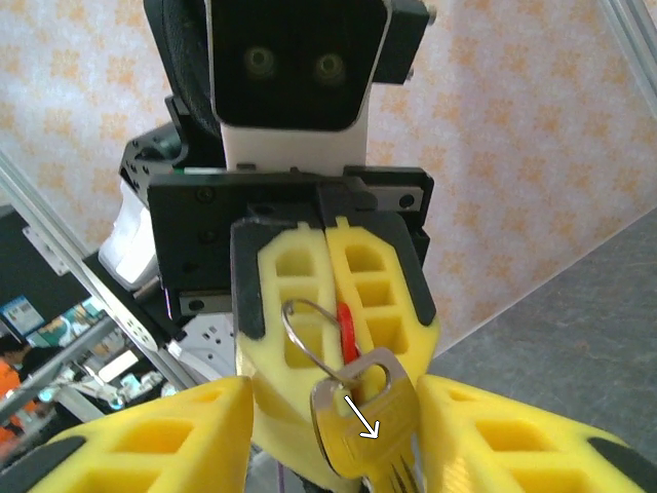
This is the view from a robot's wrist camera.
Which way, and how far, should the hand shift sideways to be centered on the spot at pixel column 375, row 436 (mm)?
8 mm right

